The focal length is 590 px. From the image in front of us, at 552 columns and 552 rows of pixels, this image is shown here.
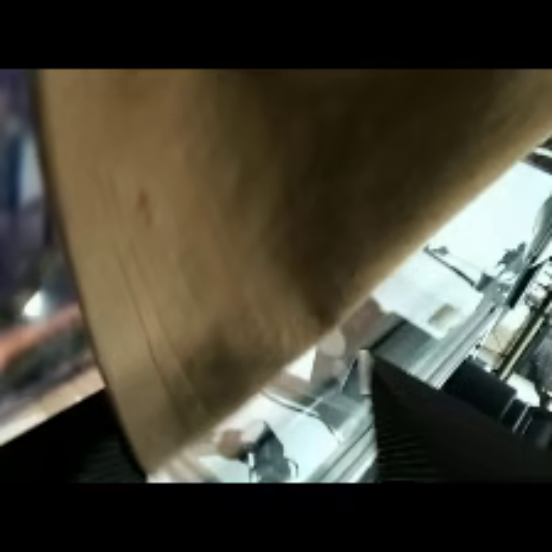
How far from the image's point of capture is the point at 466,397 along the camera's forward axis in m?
0.673

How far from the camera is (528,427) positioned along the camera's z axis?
653 mm
